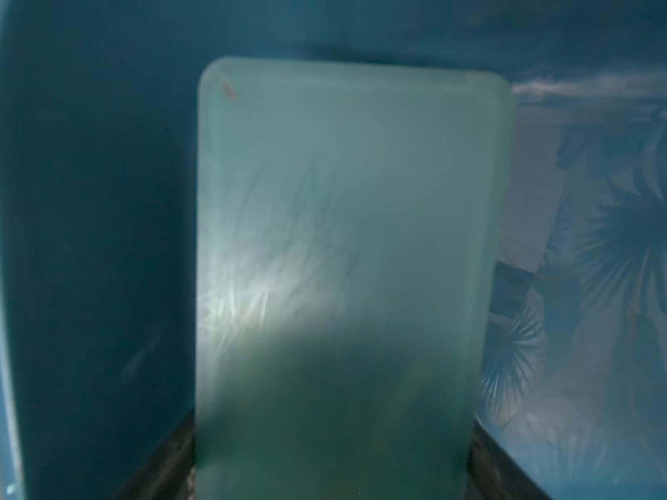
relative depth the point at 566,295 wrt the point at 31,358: 52 mm
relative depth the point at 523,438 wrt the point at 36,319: 60 mm
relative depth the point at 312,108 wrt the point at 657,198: -49 mm
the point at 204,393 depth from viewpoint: 67 mm
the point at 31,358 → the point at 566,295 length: 173 mm
